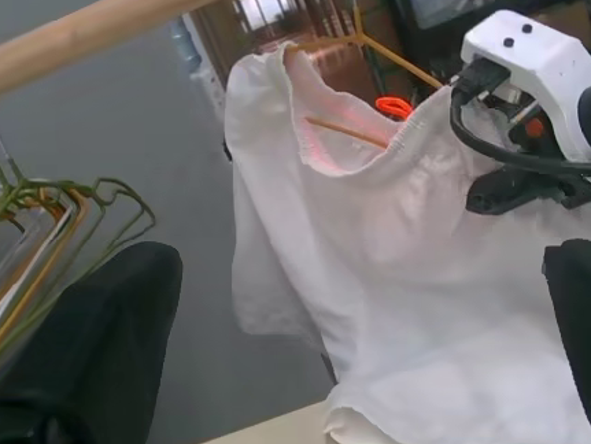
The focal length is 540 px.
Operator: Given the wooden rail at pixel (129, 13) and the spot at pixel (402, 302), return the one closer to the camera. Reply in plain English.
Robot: The nearer to the camera, of the wooden rail at pixel (129, 13) and the spot at pixel (402, 302), is the wooden rail.
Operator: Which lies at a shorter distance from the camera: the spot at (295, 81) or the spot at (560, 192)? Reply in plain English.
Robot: In this photo, of the spot at (295, 81) and the spot at (560, 192), the one closer to the camera is the spot at (560, 192).
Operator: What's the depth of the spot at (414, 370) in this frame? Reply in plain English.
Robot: The camera sees the spot at (414, 370) at a depth of 39.4 centimeters.
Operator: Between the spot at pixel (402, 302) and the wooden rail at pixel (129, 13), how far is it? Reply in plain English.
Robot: The actual distance between the wooden rail at pixel (129, 13) and the spot at pixel (402, 302) is close to 27.7 centimeters.
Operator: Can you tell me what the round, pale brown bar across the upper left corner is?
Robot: It looks like a wooden rail.
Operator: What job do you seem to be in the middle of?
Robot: You seem to be handling clothing on a hanger, perhaps to hang it up.
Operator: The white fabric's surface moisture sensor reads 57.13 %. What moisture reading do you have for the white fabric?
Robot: 57.13 %
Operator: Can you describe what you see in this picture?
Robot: A white garment is draped over an orange hanger between two dark gripper fingers, with green and yellow hangers on the left, a wooden bar above, and a white and black robotic device on the right.
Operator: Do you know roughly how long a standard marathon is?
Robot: About 42.2 kilometres
